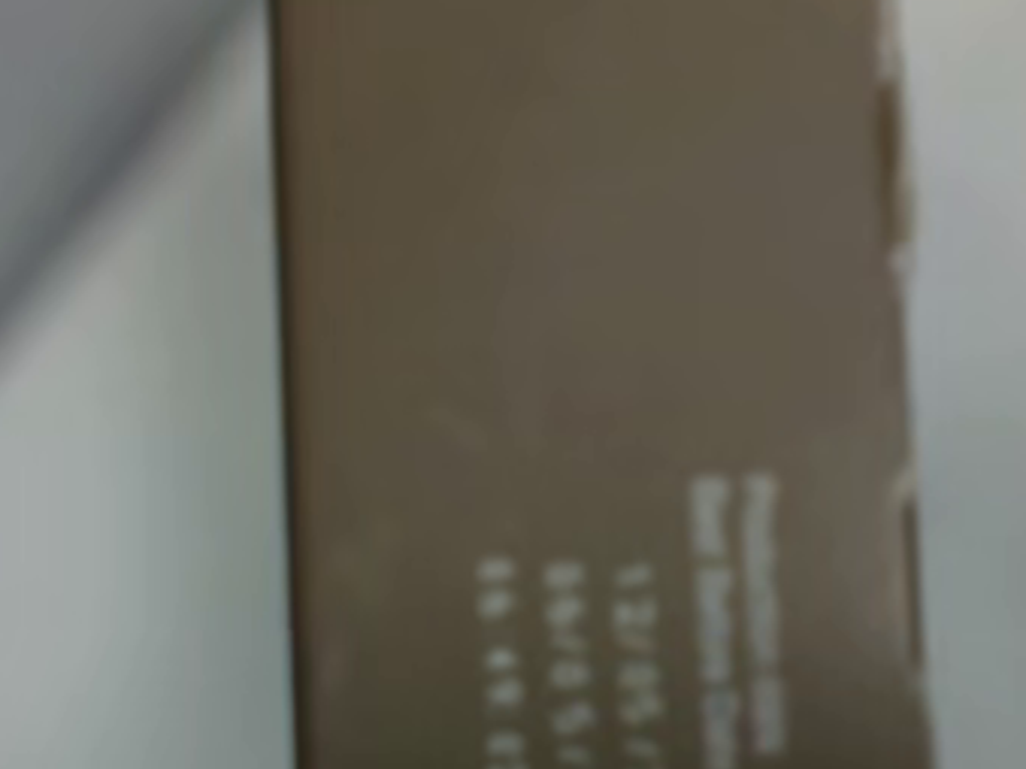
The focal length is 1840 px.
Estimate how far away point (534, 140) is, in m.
0.09
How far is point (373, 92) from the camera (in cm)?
9.3
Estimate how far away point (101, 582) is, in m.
0.22
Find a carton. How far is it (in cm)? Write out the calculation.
Location: (603, 461)
Opposite edges: (290, 595), (919, 567)
Apparent span = sqrt((919 - 290)^2 + (595 - 567)^2) = 630 px
Physical span: about 3.1 cm
Depth = focal length * physical span / apparent span = 1840 * 3.1 / 630 = 9.1 cm
